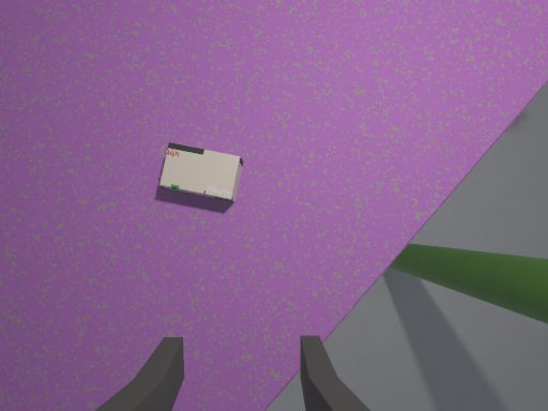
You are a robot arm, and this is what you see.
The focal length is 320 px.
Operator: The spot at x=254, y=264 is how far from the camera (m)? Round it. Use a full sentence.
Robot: The photo places the spot at x=254, y=264 at a depth of 0.29 metres.
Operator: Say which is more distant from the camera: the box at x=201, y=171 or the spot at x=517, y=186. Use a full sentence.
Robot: Of the box at x=201, y=171 and the spot at x=517, y=186, the one farther from the camera is the spot at x=517, y=186.
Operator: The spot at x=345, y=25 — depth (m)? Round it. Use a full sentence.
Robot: The distance between the lens and the spot at x=345, y=25 is 0.31 metres.
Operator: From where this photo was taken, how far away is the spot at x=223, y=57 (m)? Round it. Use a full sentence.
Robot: The spot at x=223, y=57 sits 0.31 metres from the camera.
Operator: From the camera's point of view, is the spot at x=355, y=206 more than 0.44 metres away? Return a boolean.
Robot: false
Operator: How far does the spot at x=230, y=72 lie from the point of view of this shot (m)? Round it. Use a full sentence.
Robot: In this image, the depth of the spot at x=230, y=72 is roughly 0.31 metres.
